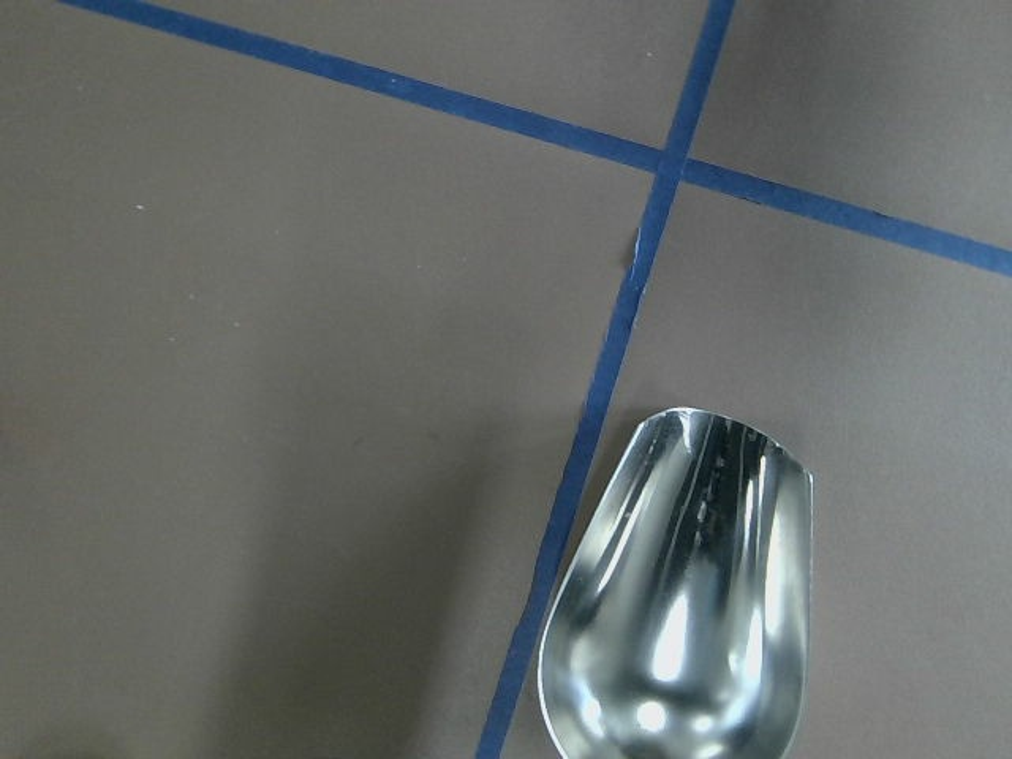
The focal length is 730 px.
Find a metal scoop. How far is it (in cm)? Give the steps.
Pixel: (672, 657)
Edge pixels: (563, 581), (807, 590)
Size in pixels = sqrt((807 - 563)^2 + (590 - 581)^2) = 244 px
Physical size: about 9.6 cm
Depth = focal length * physical size / size in pixels = 730 * 9.6 / 244 = 28.7 cm
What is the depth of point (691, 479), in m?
0.29
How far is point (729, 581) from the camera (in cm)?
28.6
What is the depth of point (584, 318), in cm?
30.7
